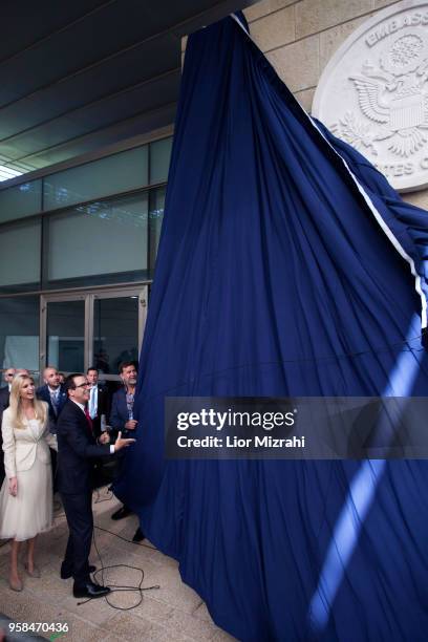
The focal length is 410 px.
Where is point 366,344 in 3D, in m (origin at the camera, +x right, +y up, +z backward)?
(0.82, -0.13, -2.17)

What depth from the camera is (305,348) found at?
2312mm

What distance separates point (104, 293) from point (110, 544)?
123 inches

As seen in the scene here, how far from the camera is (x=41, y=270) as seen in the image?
20.2ft

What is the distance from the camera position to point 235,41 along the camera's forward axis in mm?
2932

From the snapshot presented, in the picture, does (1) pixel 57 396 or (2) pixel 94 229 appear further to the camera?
(2) pixel 94 229

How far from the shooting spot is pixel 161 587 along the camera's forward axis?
8.43 ft

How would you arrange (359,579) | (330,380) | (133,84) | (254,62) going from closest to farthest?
1. (359,579)
2. (330,380)
3. (254,62)
4. (133,84)

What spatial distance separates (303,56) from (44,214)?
15.0 feet

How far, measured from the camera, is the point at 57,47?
483 centimetres

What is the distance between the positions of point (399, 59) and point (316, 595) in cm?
319

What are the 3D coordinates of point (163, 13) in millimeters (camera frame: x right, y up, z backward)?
(-539, 3259, -4301)

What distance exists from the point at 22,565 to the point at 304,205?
3.08 m

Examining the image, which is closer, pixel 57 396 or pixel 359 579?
pixel 359 579

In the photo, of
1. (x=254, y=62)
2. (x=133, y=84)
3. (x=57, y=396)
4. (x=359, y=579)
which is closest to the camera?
(x=359, y=579)

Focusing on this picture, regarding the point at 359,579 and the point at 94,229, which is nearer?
the point at 359,579

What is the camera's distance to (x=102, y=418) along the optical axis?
4.46 m

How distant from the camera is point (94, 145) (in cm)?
714

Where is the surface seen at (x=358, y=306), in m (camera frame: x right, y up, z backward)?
(0.79, 0.08, -2.23)

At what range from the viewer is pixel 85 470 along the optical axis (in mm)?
2584

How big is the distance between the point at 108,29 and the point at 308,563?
17.7ft

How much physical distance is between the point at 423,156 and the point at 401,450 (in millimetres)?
1816

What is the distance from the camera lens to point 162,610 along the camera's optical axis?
2357 millimetres
